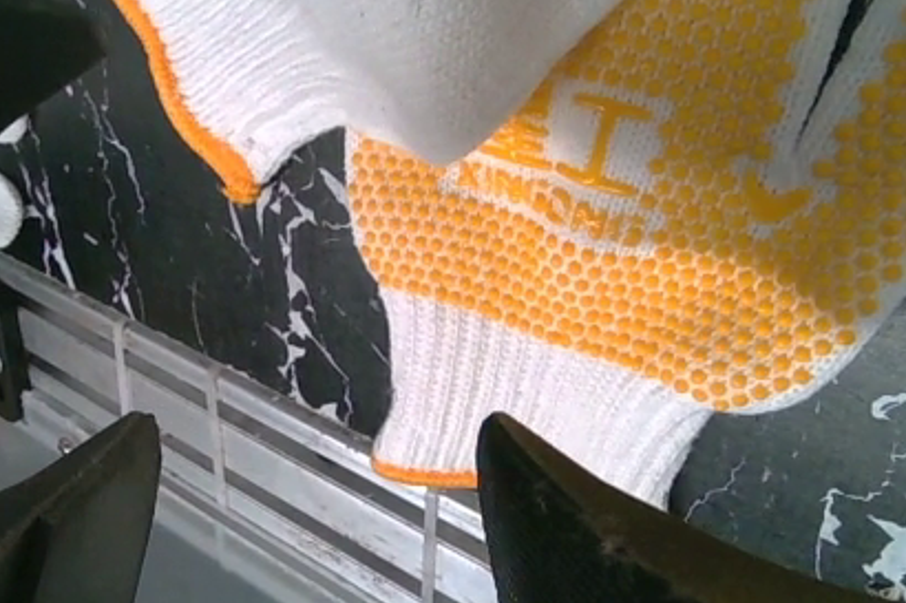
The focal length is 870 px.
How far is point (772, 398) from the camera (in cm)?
16.7
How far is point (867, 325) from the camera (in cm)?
15.3
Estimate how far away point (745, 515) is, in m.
0.195
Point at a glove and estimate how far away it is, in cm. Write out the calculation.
Pixel: (701, 215)
Opposite edges: (607, 19), (872, 330)
Apparent span = √((872 - 607)² + (330 - 19)²) = 409 px
Actual span ≈ 7.5 cm
Distance from the camera = focal length × actual span / apparent span = 870 × 7.5 / 409 = 16.0 cm
